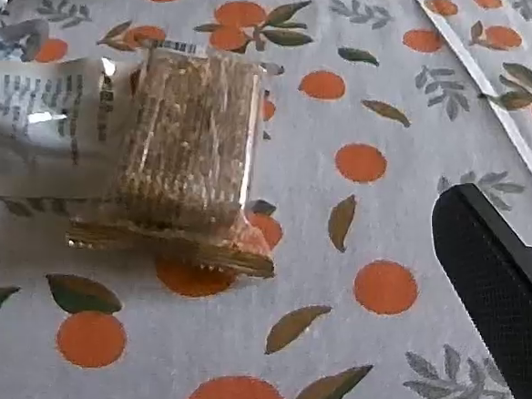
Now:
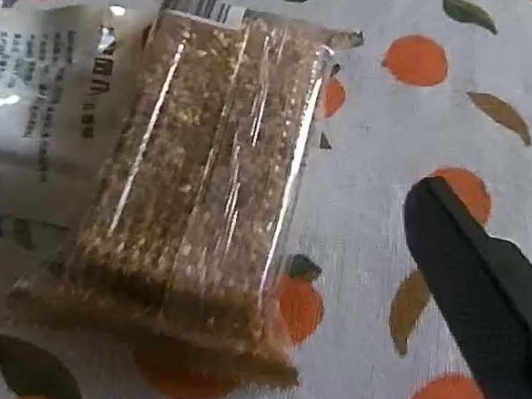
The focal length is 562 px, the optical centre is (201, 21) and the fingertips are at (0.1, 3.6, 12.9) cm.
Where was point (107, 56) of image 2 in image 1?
[108, 90]
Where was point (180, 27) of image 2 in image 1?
[165, 59]
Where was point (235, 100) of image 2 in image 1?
[207, 96]
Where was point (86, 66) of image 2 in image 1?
[94, 96]
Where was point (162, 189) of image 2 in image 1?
[169, 148]
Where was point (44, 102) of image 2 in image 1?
[68, 119]
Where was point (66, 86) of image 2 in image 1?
[82, 109]
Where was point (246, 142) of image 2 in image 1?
[219, 116]
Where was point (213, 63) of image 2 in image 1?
[190, 76]
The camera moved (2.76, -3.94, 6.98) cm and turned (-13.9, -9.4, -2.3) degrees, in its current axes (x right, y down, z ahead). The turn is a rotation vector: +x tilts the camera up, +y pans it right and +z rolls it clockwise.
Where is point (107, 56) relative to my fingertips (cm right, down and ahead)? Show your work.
In image 1: (108, 90)
Lens distortion: small
With the camera's turn undone = (108, 90) rotated by (13.9, 9.4, 2.3) degrees = (202, -49)
Shift in y = -49 - 56 = -105 px
Pixels from centre = -49 - 21 = -70 px
Depth = (focal length * move down - pixels from centre * move ahead) / shift = (562 * (-3.94) - (-70) * 6.98) / (-105) = (-2214.28 - (-488.6)) / (-105) = -1725.68 / (-105) = 16.4 cm
Right of the camera = (x - centre x) * depth / focal length = (107 - 201) * 16.4 / 562 = -2.7 cm
Down from the camera = (y - centre y) * depth / focal length = (56 - 21) * 16.4 / 562 = 1.0 cm
Offset = (right, down, depth) - fingertips = (-2.7, 1.0, 16.4) - (0.1, 3.6, 12.9) = (-2.8, -2.6, 3.5) cm
Between the fingers? no
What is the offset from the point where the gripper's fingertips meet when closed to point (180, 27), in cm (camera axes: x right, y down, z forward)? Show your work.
In image 1: (165, 59)
Lens distortion: small
With the camera's turn undone = (165, 59) rotated by (13.9, 9.4, 2.3) degrees = (259, -78)
Shift in y = -78 - 27 = -105 px
Pixels from centre = -78 - 21 = -99 px
Depth = (focal length * move down - pixels from centre * move ahead) / shift = (562 * (-3.94) - (-99) * 6.98) / (-105) = (-2214.28 - (-691.02)) / (-105) = -1523.26 / (-105) = 14.5 cm
Right of the camera = (x - centre x) * depth / focal length = (180 - 201) * 14.5 / 562 = -0.5 cm
Down from the camera = (y - centre y) * depth / focal length = (27 - 21) * 14.5 / 562 = 0.2 cm
Offset = (right, down, depth) - fingertips = (-0.5, 0.2, 14.5) - (0.1, 3.6, 12.9) = (-0.6, -3.4, 1.6) cm
Between the fingers? no
